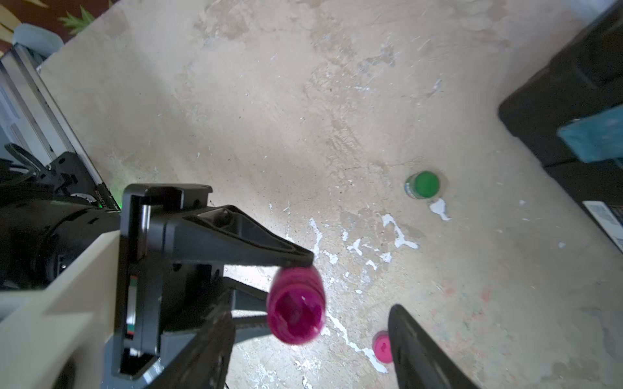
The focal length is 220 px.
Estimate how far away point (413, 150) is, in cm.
31.6
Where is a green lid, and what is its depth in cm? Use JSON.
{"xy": [425, 185], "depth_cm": 27.6}
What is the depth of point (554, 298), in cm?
29.0
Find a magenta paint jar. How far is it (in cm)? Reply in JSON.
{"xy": [295, 301], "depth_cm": 11.1}
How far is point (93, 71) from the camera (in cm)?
35.7
